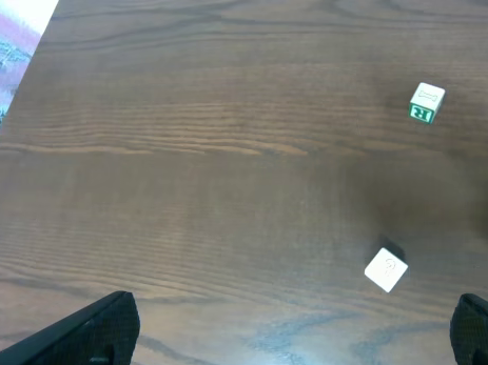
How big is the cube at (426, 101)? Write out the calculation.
Actual size ≈ 3.9 cm
Edge pixels: (419, 119), (432, 86)
Size in the image = √((432 − 419)² + (119 − 86)²) = 35 px
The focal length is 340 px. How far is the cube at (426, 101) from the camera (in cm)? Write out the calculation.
Distance from the camera = focal length × actual size / size in the image = 340 × 3.9 / 35 = 37.9 cm
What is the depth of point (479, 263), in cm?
34.3
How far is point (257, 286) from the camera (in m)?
0.378
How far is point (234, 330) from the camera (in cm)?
36.6
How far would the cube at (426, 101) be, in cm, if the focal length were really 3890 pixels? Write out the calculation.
Distance from the camera = focal length × actual size / size in the image = 3890 × 3.9 / 35 = 433.5 cm
